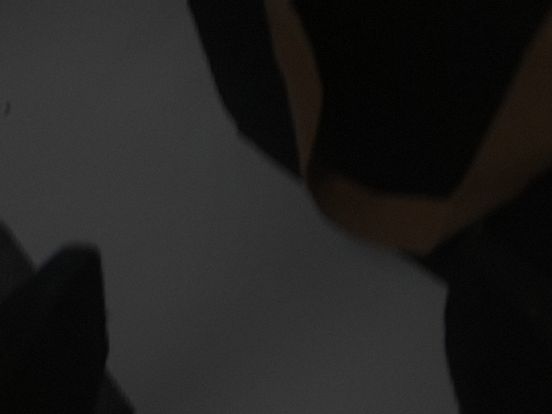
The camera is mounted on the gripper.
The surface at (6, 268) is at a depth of 1.404 m.
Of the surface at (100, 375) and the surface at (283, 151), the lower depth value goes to the surface at (100, 375).
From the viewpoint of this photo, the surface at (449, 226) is 0.300 m away.
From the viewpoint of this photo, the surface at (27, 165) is 0.477 m away.
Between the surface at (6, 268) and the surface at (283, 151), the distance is 1.131 m.
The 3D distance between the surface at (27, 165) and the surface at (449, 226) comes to 0.293 m.
